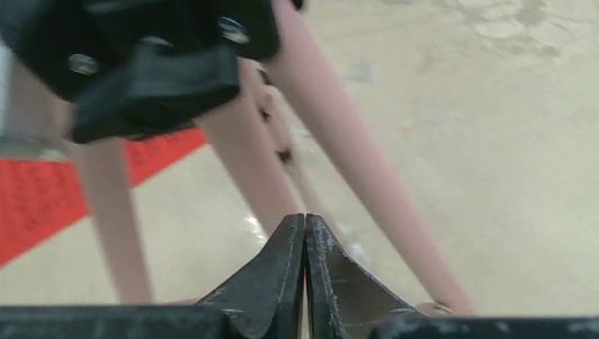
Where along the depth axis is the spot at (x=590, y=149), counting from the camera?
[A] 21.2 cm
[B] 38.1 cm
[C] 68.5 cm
B
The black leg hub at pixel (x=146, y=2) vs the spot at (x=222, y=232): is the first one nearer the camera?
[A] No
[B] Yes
B
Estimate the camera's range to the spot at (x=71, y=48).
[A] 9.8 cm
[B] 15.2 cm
A
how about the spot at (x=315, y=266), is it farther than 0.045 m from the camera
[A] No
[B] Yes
B
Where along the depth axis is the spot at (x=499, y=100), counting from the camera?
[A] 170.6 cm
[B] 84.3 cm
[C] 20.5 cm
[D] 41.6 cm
D
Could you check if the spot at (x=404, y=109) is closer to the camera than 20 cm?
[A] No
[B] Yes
A
